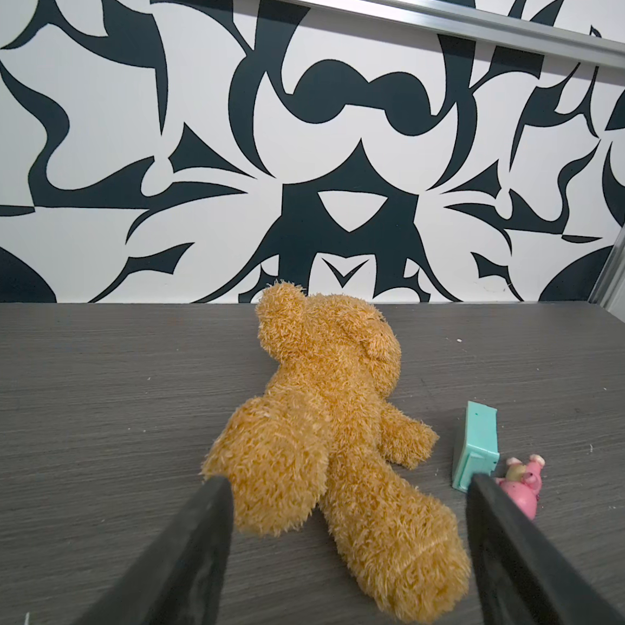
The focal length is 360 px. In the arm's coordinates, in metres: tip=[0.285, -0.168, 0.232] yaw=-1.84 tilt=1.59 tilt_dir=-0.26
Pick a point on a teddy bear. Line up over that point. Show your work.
Teddy bear: pixel (301, 451)
Going straight down, the gripper lands: below the picture
Offset right in the picture ≈ -0.010 m
Offset up in the picture ≈ 0.079 m
Picture right, in the arm's axes = (cos(yaw), sin(yaw)) = (cos(-1.84), sin(-1.84)) = (-0.266, -0.964)
Picture up, in the arm's axes = (-sin(yaw), cos(yaw)) = (0.964, -0.266)
Move = offset right * picture right + offset up * picture up = -0.010 * (-0.266, -0.964) + 0.079 * (0.964, -0.266) = (0.079, -0.011) m
Target = tip + move = (0.285, -0.168) + (0.079, -0.011) = (0.364, -0.179) m
Length of the move = sqrt(0.079^2 + (-0.011)^2) = 0.080 m
Lined up before moving (within 0.02 m)? 0.080 >= 0.02, so no
